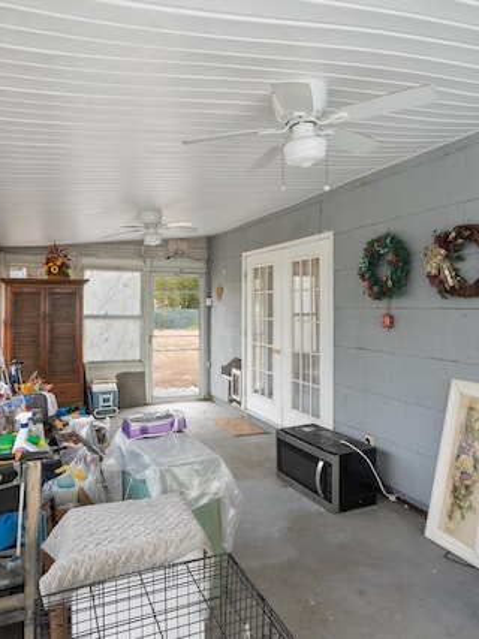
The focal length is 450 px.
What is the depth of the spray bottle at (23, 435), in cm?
213.7
